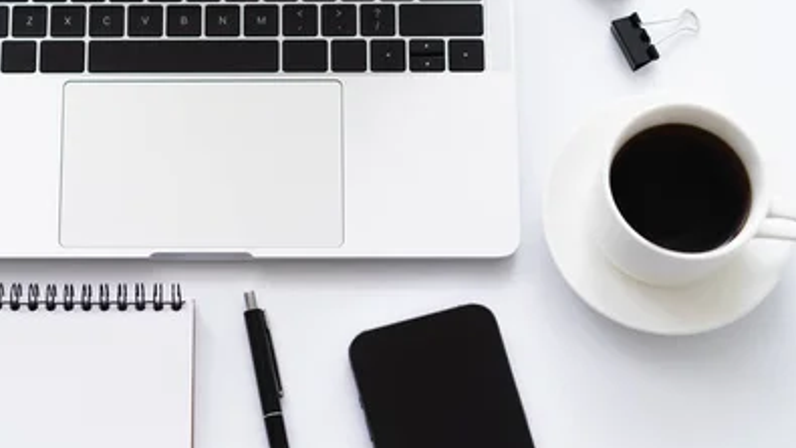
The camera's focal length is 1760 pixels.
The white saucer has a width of 11 centimeters.
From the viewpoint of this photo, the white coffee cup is 80 centimeters away.
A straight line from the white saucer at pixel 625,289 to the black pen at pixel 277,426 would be 18 centimeters long.
